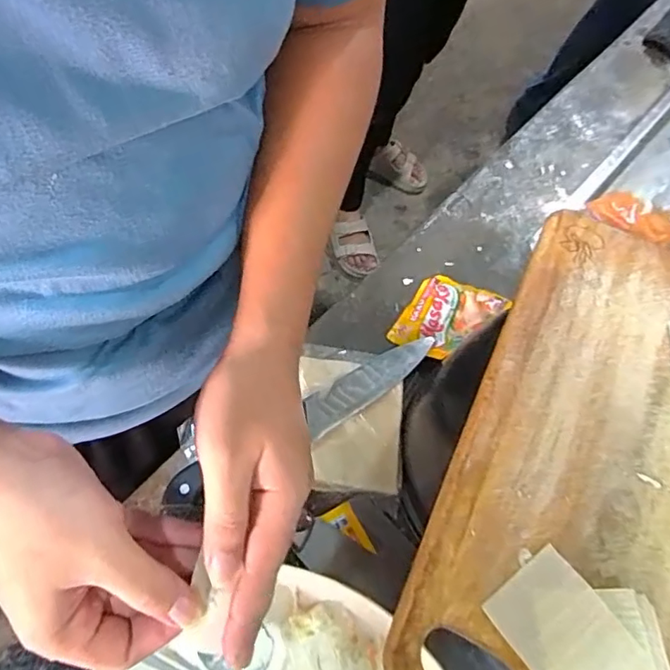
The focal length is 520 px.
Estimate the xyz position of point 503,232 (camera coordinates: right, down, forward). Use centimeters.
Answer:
(17.4, -11.2, 57.6)

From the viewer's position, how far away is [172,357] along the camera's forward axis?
329 mm

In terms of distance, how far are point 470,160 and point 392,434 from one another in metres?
1.50

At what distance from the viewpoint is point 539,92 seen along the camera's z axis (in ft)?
5.87

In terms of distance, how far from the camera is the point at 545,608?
0.28 metres

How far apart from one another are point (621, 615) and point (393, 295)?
30.8 centimetres

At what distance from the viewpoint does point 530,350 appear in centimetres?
33.8

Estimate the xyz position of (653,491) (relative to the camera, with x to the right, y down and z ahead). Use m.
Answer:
(0.167, 0.081, 0.315)

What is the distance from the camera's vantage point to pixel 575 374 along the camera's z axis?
336 millimetres

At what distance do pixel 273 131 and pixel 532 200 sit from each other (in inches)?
15.11

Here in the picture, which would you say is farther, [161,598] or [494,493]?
[494,493]

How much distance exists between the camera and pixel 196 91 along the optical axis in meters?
0.21

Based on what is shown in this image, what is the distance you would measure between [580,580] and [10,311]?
307 millimetres

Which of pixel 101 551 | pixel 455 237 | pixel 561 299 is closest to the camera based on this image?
pixel 101 551

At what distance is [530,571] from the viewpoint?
285 millimetres

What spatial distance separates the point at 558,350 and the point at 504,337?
3.2 centimetres

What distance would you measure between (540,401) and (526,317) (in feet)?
0.18

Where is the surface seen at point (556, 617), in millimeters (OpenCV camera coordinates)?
(101, 131, 276)

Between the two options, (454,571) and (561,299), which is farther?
(561,299)

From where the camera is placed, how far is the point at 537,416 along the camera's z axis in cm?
32.0

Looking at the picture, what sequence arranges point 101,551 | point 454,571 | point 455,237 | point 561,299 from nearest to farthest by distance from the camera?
point 101,551 → point 454,571 → point 561,299 → point 455,237

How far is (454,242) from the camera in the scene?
55.8cm
